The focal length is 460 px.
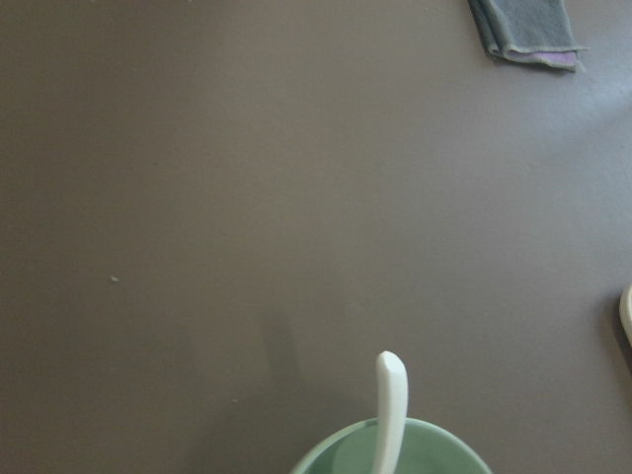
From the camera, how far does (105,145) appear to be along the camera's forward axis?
33.6 centimetres

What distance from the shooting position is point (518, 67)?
0.444 metres

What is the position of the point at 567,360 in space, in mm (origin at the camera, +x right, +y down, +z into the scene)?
(182, 88, 332)

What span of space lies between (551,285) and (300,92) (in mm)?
254

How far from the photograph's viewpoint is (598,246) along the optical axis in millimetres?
377

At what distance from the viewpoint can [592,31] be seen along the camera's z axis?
0.485 m

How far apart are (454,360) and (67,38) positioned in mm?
387

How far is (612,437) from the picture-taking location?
315 mm

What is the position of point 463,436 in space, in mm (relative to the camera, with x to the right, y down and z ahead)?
(96, 129, 300)

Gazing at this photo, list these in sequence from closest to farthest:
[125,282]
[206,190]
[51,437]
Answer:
[51,437] → [125,282] → [206,190]

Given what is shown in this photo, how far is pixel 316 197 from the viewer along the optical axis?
350 millimetres

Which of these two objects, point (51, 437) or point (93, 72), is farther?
point (93, 72)

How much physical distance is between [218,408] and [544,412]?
0.721 ft

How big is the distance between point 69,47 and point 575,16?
0.496 meters

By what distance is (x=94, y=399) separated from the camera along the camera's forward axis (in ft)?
0.890

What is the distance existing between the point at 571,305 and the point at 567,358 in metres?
0.042

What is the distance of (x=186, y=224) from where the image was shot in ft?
1.062

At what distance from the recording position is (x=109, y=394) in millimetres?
274

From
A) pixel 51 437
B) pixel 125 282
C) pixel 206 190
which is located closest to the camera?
pixel 51 437

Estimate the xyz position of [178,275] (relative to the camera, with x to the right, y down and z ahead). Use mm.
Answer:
(-93, 24, 309)

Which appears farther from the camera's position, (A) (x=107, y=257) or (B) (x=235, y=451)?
(A) (x=107, y=257)

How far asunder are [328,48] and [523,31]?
8.13 inches
